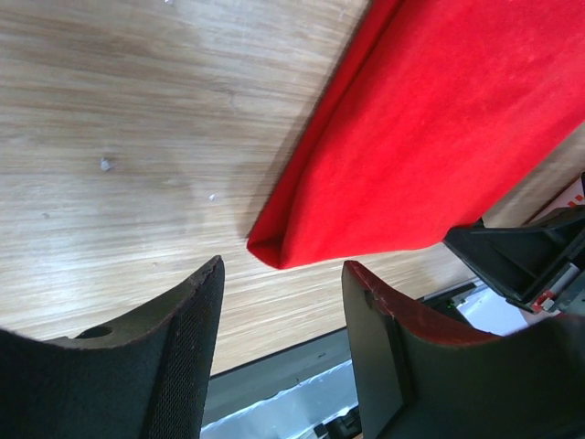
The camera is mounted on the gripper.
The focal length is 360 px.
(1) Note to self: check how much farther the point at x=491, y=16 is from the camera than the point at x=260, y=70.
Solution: approx. 2.2 centimetres
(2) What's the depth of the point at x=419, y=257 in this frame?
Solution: approx. 34.7 centimetres
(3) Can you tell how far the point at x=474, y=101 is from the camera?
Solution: approx. 17.8 centimetres
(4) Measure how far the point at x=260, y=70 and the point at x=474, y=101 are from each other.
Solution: approx. 11.7 centimetres
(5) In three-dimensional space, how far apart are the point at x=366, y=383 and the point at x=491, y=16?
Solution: approx. 14.7 centimetres
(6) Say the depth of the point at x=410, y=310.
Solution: approx. 9.0 centimetres
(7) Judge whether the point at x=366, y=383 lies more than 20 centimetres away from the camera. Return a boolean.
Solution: false
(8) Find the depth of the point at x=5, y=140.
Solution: approx. 9.6 centimetres
